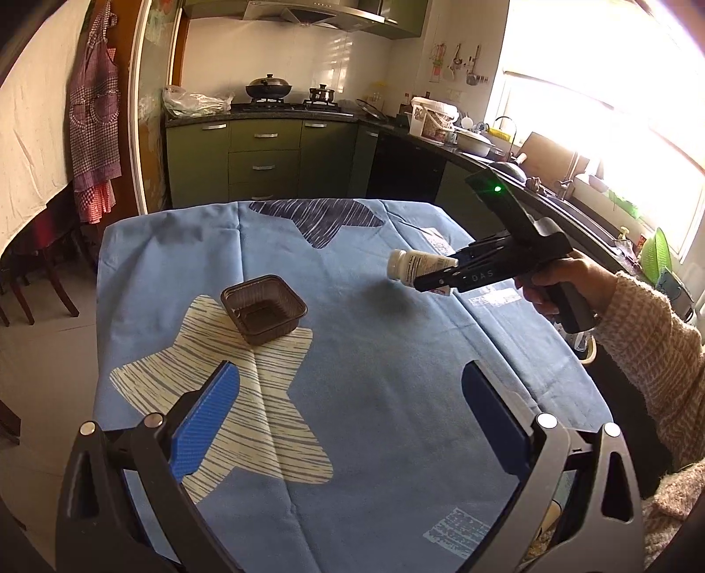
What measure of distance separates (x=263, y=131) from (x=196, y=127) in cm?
43.6

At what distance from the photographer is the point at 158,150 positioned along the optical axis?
3.677ft

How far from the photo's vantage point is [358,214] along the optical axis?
46.7cm

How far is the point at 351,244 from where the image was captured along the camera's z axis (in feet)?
1.34

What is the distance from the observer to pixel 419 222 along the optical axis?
0.50 metres

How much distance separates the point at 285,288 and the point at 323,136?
1.69 m

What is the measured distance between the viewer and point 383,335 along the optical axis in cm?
28.4

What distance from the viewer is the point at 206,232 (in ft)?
1.19

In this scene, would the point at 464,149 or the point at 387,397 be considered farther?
the point at 464,149

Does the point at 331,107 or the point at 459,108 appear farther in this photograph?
the point at 331,107

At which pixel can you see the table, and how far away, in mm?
(374, 397), 226 mm

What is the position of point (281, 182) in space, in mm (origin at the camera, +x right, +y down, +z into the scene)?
(-471, -734, 1726)

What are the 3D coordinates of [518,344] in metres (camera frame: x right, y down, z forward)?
(0.222, 0.073, 0.303)

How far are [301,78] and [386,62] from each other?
2.664 ft

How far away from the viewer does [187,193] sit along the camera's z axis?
1474 mm

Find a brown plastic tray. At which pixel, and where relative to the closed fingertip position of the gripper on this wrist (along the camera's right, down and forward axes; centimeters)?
(262, 308), offset (-9.3, -1.3, 15.1)

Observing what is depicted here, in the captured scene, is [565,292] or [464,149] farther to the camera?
[464,149]

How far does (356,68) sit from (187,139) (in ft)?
5.05

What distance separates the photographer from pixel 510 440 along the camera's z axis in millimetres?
65
